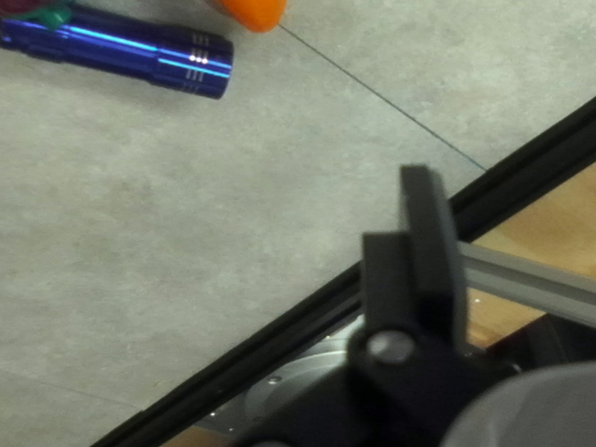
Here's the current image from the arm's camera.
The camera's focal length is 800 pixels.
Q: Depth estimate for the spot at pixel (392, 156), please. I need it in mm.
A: 402 millimeters
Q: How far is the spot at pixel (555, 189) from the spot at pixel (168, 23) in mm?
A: 230 millimeters
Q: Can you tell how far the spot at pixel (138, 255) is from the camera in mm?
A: 445 millimeters
